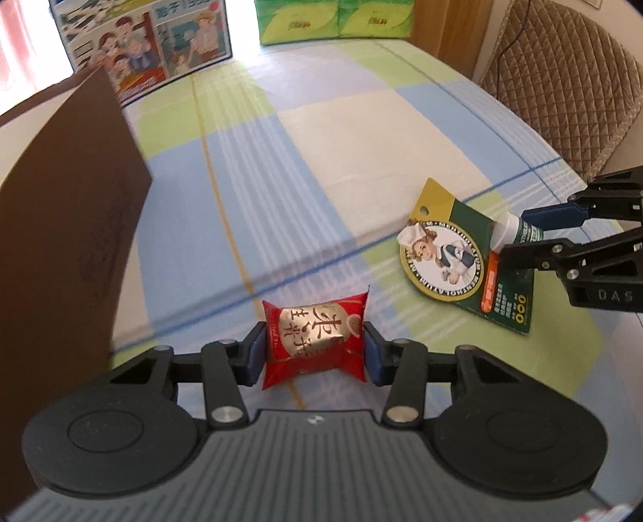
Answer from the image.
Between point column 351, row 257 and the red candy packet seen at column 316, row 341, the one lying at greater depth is point column 351, row 257.
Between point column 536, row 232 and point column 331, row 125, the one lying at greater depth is point column 331, row 125.
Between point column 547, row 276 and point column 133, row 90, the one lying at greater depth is point column 133, row 90.
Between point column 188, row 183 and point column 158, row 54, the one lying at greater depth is point column 158, row 54.
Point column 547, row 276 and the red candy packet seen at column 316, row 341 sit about 19 cm from each other.
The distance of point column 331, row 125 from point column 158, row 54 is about 26 cm.
